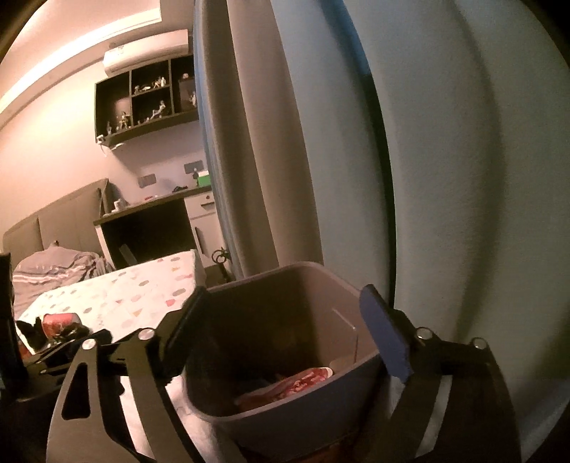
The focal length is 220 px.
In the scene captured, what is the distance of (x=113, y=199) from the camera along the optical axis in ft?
4.963

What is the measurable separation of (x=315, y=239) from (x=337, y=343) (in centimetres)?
18.7

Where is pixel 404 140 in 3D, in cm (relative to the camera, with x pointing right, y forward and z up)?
(8.6, 13.0, 6.6)

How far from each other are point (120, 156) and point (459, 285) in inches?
87.97

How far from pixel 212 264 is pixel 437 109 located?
154.1cm

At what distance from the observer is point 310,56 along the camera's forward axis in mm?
200

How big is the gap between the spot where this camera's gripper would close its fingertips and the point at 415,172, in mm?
120

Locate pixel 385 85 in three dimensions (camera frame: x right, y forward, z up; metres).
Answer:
(0.076, 0.125, 0.111)

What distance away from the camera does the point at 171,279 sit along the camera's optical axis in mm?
491

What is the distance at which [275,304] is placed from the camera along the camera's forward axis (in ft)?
1.258

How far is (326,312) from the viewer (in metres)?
0.351

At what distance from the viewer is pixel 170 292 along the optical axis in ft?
1.398

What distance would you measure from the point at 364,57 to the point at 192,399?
1.244ft

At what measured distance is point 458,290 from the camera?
11.7 centimetres

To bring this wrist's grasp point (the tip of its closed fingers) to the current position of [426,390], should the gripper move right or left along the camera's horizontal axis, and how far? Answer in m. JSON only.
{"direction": "right", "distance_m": 0.043}

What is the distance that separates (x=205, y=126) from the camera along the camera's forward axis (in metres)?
1.076

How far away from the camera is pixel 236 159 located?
0.436 m

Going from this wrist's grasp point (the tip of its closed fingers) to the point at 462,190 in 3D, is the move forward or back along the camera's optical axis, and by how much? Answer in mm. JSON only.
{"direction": "back", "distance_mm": 29}

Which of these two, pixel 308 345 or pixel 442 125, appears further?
pixel 308 345

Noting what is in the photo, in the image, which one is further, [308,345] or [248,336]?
[308,345]

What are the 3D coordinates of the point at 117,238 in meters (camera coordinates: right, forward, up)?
(-1.290, 1.355, -0.039)

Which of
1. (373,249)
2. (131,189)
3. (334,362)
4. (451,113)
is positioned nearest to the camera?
(451,113)

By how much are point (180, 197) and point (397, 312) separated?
146.8cm

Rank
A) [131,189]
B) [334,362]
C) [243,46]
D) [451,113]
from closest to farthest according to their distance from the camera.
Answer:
[451,113], [243,46], [334,362], [131,189]

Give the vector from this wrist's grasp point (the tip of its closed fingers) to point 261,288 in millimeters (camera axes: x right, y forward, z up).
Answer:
(-40, 240, -58)

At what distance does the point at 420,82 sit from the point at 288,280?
348mm

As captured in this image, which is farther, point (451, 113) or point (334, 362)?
point (334, 362)
